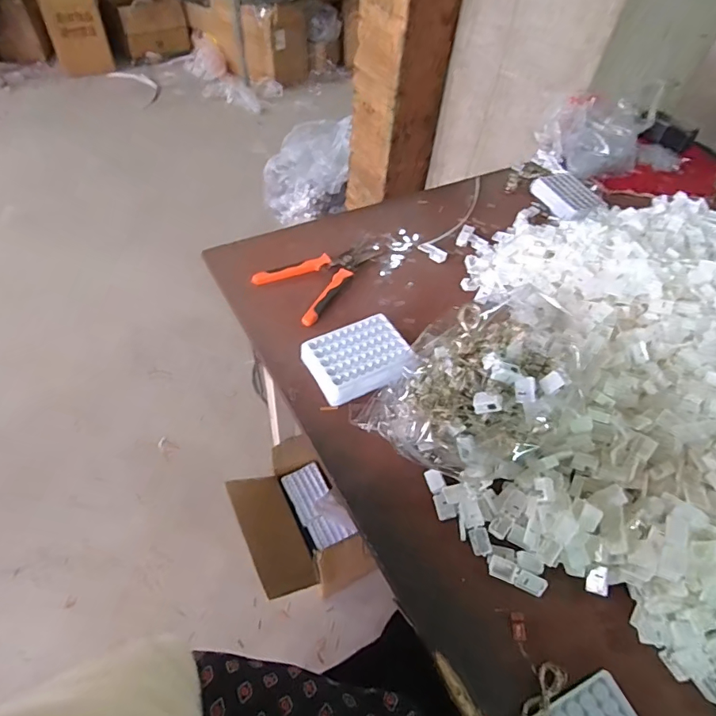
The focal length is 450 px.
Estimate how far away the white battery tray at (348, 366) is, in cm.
59.9
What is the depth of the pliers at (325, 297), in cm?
71.8
